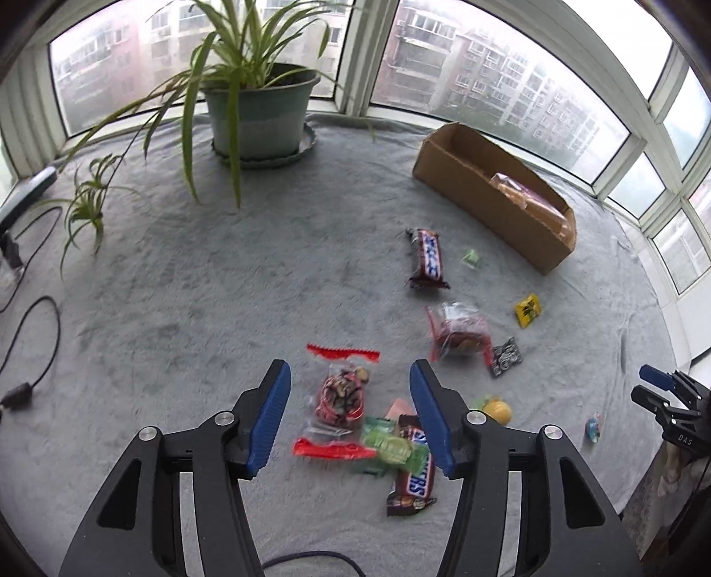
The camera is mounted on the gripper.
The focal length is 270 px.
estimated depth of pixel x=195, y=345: 7.7 inches
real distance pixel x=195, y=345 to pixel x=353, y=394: 5.2 inches
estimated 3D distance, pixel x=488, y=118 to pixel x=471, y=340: 21.5 inches
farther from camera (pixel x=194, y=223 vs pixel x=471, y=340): pixel x=194, y=223
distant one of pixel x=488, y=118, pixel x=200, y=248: pixel x=488, y=118
